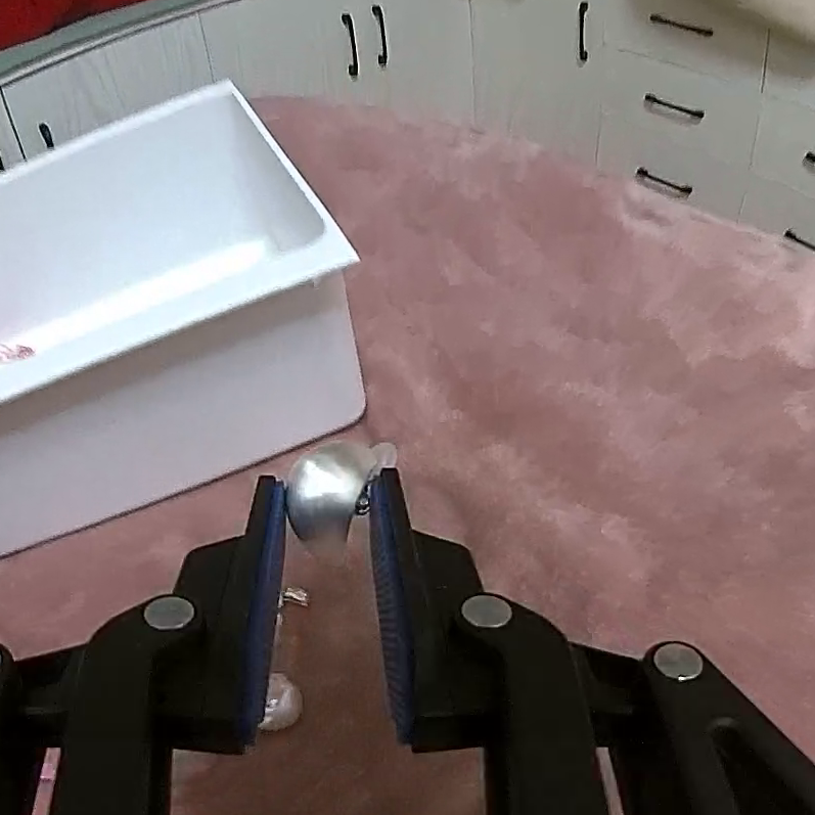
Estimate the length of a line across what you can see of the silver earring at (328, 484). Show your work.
True size ≈ 2.2 cm
Opposite edges: (305, 543), (345, 442)
Size in the image = sqrt((345 - 305)^2 + (543 - 442)^2) = 109 px
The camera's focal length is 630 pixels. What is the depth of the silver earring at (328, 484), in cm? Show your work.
Depth = focal length * true size / size in the image = 630 * 2.2 / 109 = 12.7 cm
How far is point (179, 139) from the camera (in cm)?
32.2
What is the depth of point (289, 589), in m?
0.219
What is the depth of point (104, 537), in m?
0.247
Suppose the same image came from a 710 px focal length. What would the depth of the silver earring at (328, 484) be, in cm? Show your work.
Depth = focal length * true size / size in the image = 710 * 2.2 / 109 = 14.3 cm
